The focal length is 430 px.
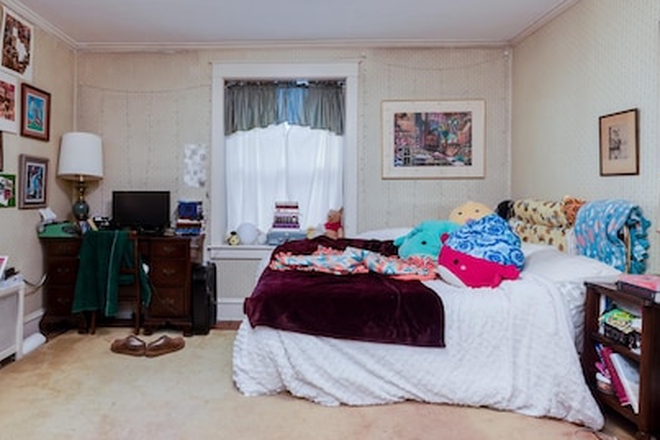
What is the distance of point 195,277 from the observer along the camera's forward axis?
3.48m

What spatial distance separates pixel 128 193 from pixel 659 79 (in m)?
3.85

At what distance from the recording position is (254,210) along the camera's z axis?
14.1 ft

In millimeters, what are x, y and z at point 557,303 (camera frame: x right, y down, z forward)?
(1177, 426, 2496)

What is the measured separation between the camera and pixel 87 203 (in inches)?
152

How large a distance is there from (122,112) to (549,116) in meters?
3.75

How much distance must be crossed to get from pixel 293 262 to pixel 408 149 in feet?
6.05

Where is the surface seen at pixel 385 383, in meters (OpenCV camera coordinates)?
(0.28, 0.89, 2.50)

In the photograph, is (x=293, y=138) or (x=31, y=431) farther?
(x=293, y=138)

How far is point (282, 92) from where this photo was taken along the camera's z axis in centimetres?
417

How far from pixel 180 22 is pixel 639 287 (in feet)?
11.3

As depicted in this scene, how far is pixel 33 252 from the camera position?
128 inches

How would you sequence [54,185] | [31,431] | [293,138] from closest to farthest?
1. [31,431]
2. [54,185]
3. [293,138]

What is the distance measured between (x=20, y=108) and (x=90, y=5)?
960 mm

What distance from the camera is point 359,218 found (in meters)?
4.19

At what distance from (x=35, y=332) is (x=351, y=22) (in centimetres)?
360

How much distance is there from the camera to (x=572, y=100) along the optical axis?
11.0 feet

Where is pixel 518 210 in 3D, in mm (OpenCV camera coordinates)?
(1487, -100, 3717)

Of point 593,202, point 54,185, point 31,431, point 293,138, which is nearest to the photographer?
point 31,431

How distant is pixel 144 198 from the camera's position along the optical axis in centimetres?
375

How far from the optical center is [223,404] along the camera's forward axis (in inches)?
93.0

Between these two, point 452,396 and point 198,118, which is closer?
point 452,396

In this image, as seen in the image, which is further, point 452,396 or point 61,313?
point 61,313
